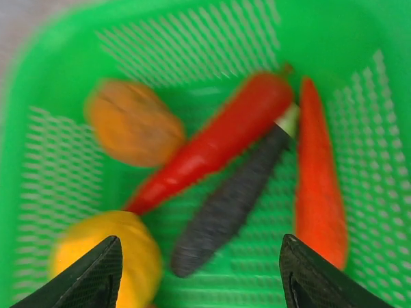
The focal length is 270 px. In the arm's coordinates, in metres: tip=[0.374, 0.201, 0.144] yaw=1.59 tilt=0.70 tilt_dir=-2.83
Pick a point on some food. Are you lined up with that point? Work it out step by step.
Food: at (212, 148)
Going straight down, the gripper lands at: (234, 229)
Offset right in the picture ≈ -0.014 m
Offset up in the picture ≈ 0.060 m
Picture right, in the arm's axes = (cos(yaw), sin(yaw)) = (cos(1.59), sin(1.59)) = (-0.019, 1.000)
Picture up, in the arm's axes = (-sin(yaw), cos(yaw)) = (-1.000, -0.019)
Move = offset right * picture right + offset up * picture up = -0.014 * (-0.019, 1.000) + 0.060 * (-1.000, -0.019) = (-0.060, -0.015) m
Target = tip + move = (0.374, 0.201) + (-0.060, -0.015) = (0.314, 0.186) m
Length of the move = sqrt((-0.060)^2 + (-0.015)^2) = 0.062 m
Lined up (within 0.02 m)? 0.062 >= 0.02, so no
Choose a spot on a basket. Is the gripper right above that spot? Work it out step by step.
Basket: at (356, 29)
Going straight down, the gripper lands at: (234, 229)
Offset right in the picture ≈ 0.081 m
Offset up in the picture ≈ 0.116 m
Picture right, in the arm's axes = (cos(yaw), sin(yaw)) = (cos(1.59), sin(1.59)) = (-0.019, 1.000)
Picture up, in the arm's axes = (-sin(yaw), cos(yaw)) = (-1.000, -0.019)
Move = offset right * picture right + offset up * picture up = 0.081 * (-0.019, 1.000) + 0.116 * (-1.000, -0.019) = (-0.118, 0.079) m
Target = tip + move = (0.374, 0.201) + (-0.118, 0.079) = (0.256, 0.280) m
Length of the move = sqrt((-0.118)^2 + 0.079^2) = 0.142 m
Lined up (within 0.02 m)? 0.142 >= 0.02, so no
